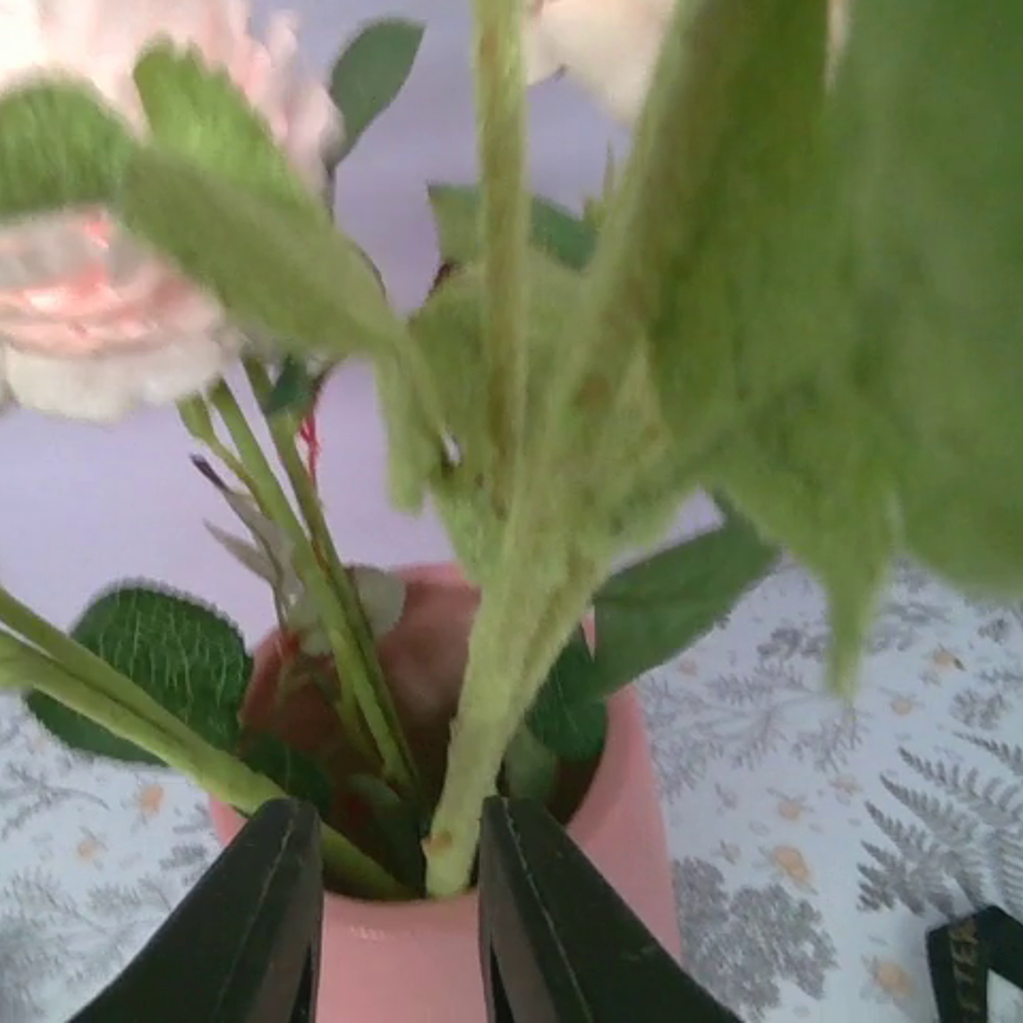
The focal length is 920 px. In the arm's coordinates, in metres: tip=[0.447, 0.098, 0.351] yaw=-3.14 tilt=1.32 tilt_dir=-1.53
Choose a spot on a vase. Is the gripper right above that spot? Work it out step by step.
Vase: pixel (399, 947)
Where the gripper would land: below the picture
Gap right in the picture ~ -0.015 m
Gap up in the picture ~ 0.021 m
Picture right, in the arm's axes = (cos(yaw), sin(yaw)) = (cos(-3.14), sin(-3.14)) = (-1.000, -0.002)
Picture up, in the arm's axes = (-sin(yaw), cos(yaw)) = (0.002, -1.000)
Move = gap right * picture right + gap up * picture up = -0.015 * (-1.000, -0.002) + 0.021 * (0.002, -1.000) = (0.015, -0.021) m
New position = tip + move = (0.447, 0.098) + (0.015, -0.021) = (0.462, 0.077) m
Length of the move = sqrt(0.015**2 + (-0.021)**2) = 0.026 m
Lined up (within 0.02 m)? 0.026 >= 0.02, so no
